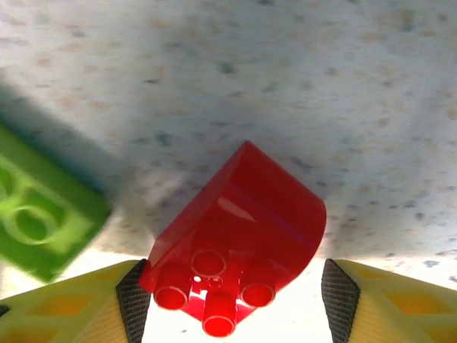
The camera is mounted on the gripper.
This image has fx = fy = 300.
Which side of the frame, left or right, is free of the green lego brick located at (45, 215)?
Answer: Right.
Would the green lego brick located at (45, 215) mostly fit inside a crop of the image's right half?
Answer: No.
